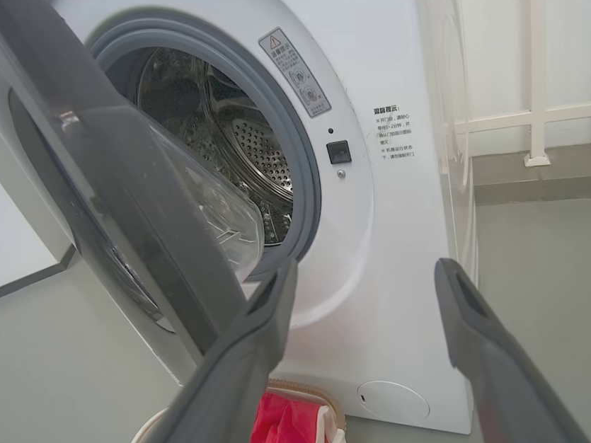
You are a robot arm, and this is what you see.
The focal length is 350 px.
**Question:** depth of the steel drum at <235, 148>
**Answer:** Around 74.0cm.

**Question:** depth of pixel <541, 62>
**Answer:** Around 75.6cm.

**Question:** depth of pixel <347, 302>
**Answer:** Around 39.6cm.

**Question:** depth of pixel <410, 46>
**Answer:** Around 24.1cm.

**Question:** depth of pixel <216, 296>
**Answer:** Around 17.7cm.

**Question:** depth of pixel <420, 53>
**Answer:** Around 24.2cm.

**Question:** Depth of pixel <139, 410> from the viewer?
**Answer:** That's 73.2cm.

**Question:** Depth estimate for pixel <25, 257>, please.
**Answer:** Its depth is about 136.1cm.

